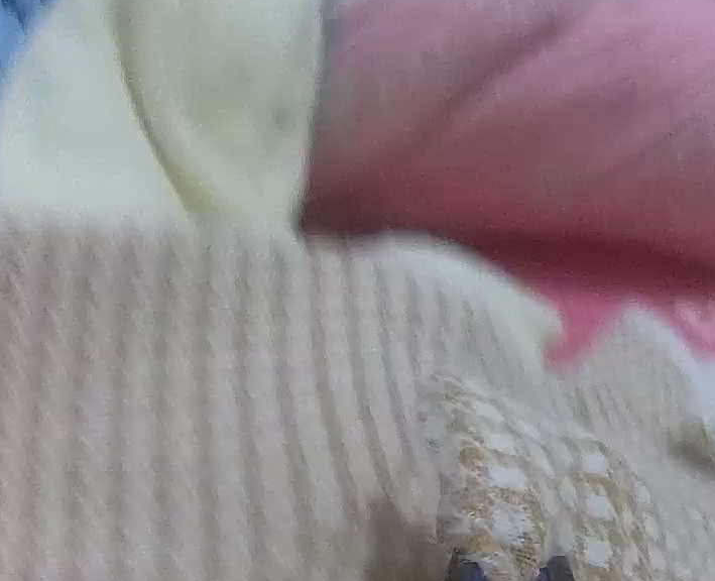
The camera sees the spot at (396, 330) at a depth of 27.5 centimetres.
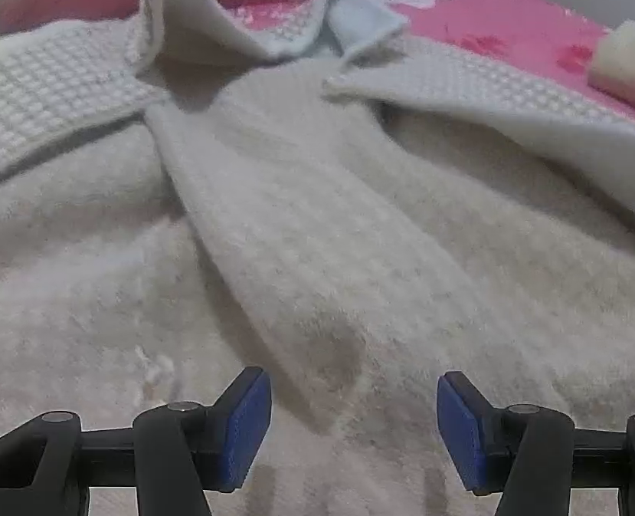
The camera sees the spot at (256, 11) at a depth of 68.6 centimetres.
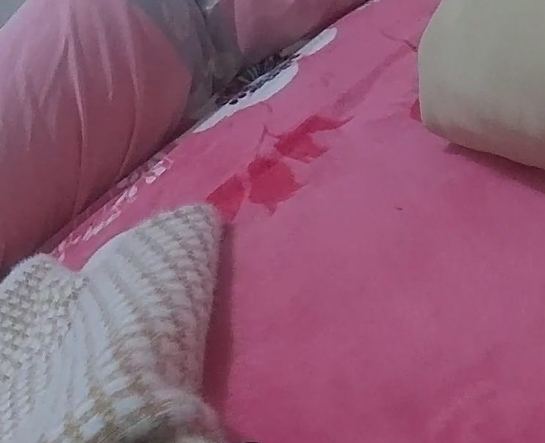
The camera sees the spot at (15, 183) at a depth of 53.1 centimetres.
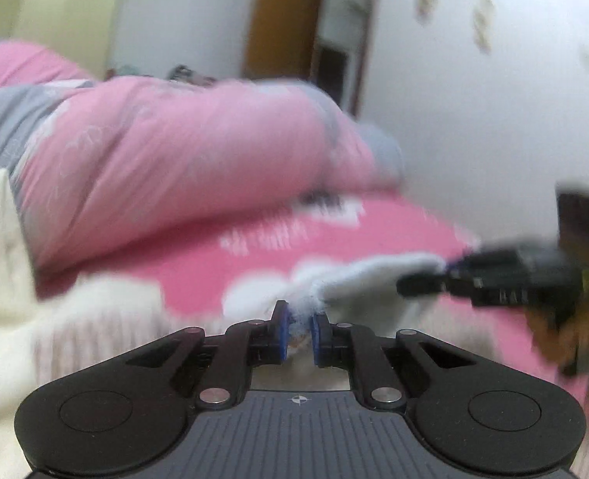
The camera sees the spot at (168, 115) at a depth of 34.1 centimetres.
